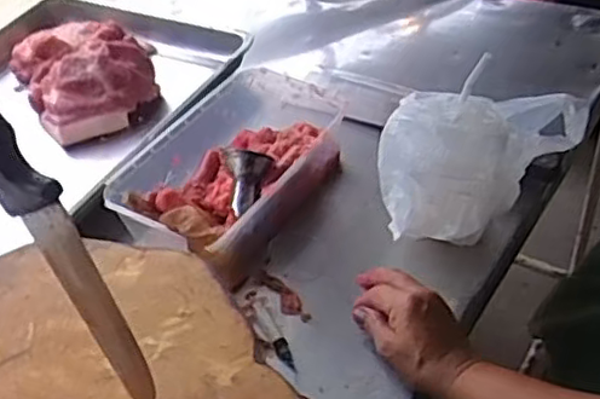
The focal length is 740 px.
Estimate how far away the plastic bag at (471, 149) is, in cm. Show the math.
Endpoints: (393, 240), (544, 95)
Actual size ≈ 20.5 cm
Size in the image = sqrt((544 - 393)^2 + (240 - 95)^2) = 209 px
Depth = focal length * actual size / size in the image = 740 * 20.5 / 209 = 72.6 cm
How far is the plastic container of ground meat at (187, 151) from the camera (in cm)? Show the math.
Endpoints: (294, 77), (155, 247)
Actual size ≈ 24.2 cm
Size in the image = sqrt((294 - 155)^2 + (247 - 77)^2) = 220 px
Depth = focal length * actual size / size in the image = 740 * 24.2 / 220 = 81.4 cm
